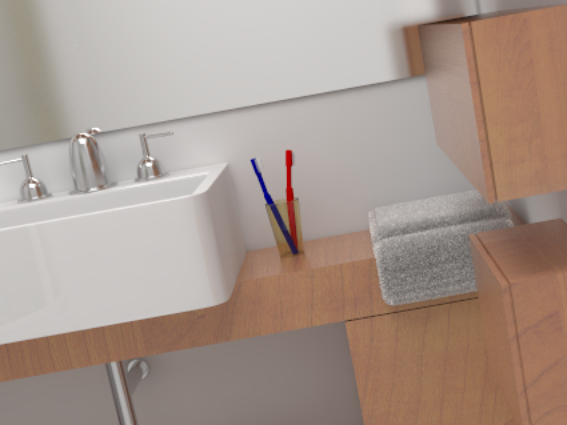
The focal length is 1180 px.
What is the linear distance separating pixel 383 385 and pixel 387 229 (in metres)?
0.34

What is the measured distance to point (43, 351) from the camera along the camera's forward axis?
2.52 m

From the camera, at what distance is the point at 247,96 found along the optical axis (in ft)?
9.09

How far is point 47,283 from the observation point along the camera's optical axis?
2305mm

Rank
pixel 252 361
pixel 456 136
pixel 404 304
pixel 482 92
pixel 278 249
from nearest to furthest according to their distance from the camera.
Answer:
pixel 482 92, pixel 456 136, pixel 404 304, pixel 278 249, pixel 252 361

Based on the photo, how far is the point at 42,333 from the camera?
2319mm

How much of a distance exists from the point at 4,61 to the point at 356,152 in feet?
2.70

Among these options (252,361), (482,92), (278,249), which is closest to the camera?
(482,92)

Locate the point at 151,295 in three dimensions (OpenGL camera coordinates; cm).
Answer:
(-25, -16, -230)

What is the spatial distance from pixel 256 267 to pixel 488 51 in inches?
44.1

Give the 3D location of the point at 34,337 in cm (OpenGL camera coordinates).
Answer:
(-48, -24, -232)

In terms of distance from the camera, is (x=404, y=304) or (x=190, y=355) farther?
(x=190, y=355)

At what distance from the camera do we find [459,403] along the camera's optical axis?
98.5 inches

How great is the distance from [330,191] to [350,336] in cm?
44

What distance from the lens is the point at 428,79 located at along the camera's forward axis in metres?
2.37

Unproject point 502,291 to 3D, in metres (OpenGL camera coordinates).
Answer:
(0.31, -0.11, -1.64)

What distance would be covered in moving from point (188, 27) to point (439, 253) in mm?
803

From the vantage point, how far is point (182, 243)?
7.48ft

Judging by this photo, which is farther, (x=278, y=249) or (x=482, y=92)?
(x=278, y=249)

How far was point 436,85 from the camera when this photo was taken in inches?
86.2

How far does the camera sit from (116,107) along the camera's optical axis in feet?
9.15

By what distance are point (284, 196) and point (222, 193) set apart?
0.30 meters

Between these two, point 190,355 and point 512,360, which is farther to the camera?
point 190,355
